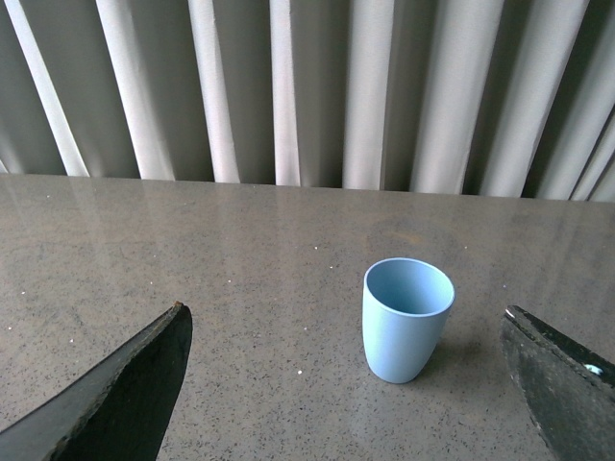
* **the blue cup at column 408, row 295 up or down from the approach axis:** down
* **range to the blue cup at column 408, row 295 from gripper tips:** 294 millimeters
